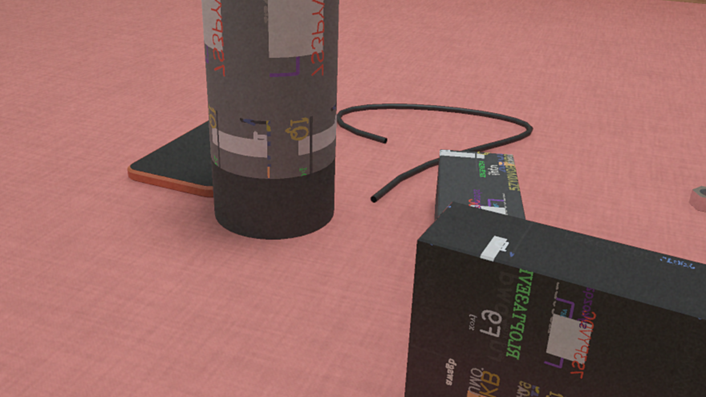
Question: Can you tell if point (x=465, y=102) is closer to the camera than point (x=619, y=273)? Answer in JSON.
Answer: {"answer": false}

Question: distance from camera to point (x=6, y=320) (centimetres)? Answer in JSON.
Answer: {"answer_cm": 35.4}

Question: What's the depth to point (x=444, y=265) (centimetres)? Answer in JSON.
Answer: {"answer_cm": 26.1}

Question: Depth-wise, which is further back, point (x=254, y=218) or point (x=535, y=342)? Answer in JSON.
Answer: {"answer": "point (x=254, y=218)"}

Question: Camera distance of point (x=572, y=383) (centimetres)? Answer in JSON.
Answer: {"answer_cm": 25.6}

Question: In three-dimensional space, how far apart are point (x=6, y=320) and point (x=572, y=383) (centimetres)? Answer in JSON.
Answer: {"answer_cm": 26.4}

